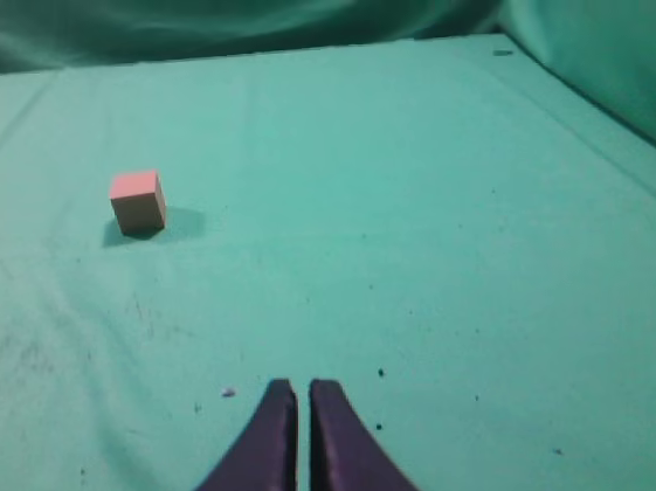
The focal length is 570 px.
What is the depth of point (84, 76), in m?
0.671
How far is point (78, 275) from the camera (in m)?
0.377
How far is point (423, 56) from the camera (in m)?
0.622
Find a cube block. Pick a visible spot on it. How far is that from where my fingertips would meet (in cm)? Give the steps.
Where the fingertips would meet: at (298, 379), depth ≈ 12.1 cm
Cube block: at (136, 195), depth ≈ 39.2 cm
Ahead = object depth - fingertip depth = 39.2 - 12.1 = 27.1 cm
Right of the fingertips ≈ -11.4 cm
Down from the fingertips ≈ -6.9 cm
Straight-line distance = √(ahead² + right² + down²) = √(27.1² + (-11.4)² + (-6.9)²) = 30.2 cm
